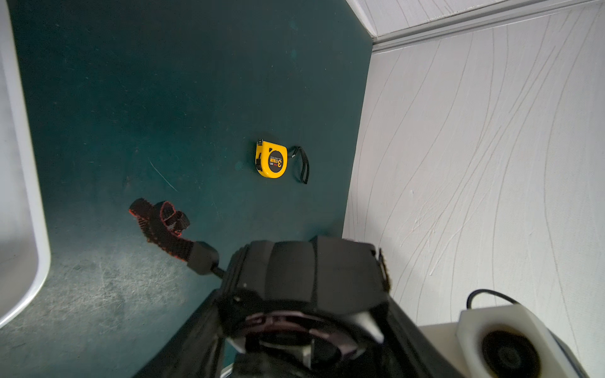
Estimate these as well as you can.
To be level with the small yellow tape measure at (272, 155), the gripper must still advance 26.3 centimetres.
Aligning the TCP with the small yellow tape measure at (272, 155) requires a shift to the left.
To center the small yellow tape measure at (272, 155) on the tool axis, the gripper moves 4.4 centimetres left and 2.8 centimetres down.
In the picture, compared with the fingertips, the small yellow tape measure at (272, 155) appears higher.
